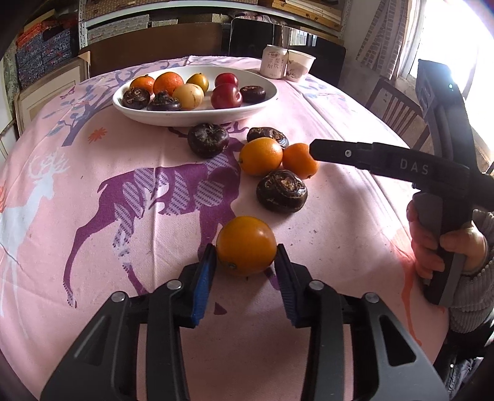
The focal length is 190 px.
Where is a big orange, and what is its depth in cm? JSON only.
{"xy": [246, 242], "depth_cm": 10.1}
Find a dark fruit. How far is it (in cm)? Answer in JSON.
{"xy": [282, 192], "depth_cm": 14.5}
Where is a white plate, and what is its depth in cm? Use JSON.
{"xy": [204, 113], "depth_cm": 17.1}
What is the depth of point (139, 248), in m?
0.12
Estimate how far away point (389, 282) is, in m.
0.12
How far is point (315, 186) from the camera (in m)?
0.18
